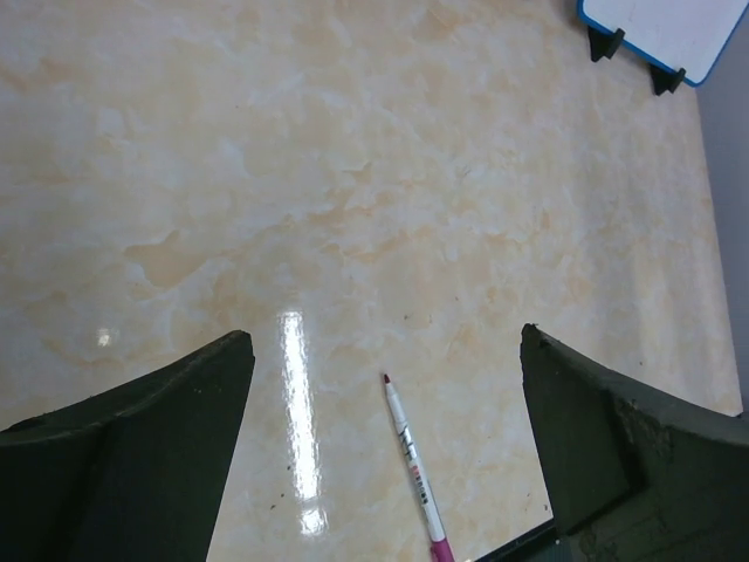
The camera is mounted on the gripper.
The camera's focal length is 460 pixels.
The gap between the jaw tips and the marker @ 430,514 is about 23.6 centimetres.
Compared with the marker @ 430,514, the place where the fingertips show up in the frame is higher.
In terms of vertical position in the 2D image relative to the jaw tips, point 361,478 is further down.
